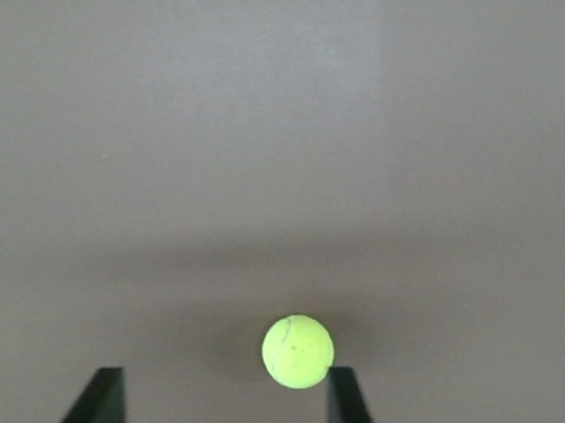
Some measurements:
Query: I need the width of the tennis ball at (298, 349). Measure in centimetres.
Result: 6.3
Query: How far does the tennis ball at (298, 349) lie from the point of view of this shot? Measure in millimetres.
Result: 487
